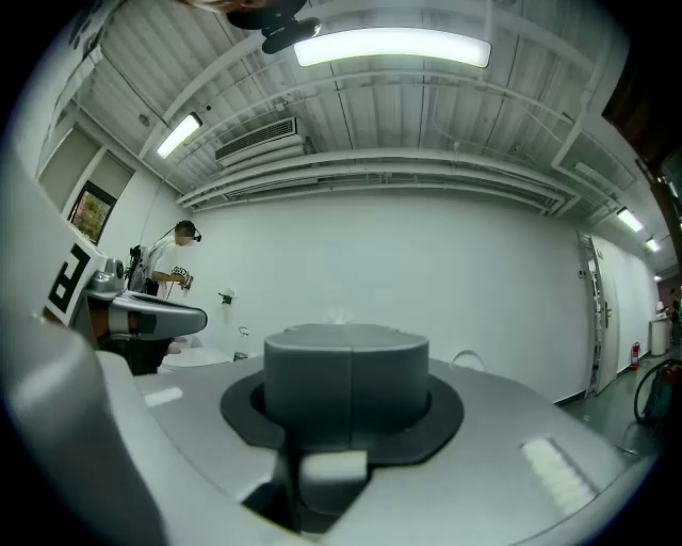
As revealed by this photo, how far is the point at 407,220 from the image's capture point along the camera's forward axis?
4.831 ft

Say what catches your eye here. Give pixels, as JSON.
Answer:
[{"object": "bristles", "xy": [338, 317]}]

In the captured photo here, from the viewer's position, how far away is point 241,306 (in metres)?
1.602

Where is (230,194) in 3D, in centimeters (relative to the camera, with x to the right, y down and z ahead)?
(-182.7, -120.0, 213.3)

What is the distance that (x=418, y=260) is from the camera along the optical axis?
1.330 m

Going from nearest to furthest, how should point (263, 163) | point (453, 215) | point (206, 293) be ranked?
point (453, 215)
point (263, 163)
point (206, 293)

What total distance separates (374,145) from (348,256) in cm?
127.7

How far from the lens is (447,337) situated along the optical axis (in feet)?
3.547

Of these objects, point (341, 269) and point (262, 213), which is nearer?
point (341, 269)

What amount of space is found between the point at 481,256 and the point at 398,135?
1.446 meters

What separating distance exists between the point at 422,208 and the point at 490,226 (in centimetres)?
73.5

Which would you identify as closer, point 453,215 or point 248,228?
point 453,215

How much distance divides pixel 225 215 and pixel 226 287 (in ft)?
4.272

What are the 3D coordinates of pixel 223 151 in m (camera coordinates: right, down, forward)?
(-1.495, -1.449, 1.437)

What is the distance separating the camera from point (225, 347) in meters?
1.489

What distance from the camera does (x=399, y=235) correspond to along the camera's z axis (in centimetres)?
144.3

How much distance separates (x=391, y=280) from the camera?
1.331m

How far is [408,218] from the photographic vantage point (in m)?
1.476
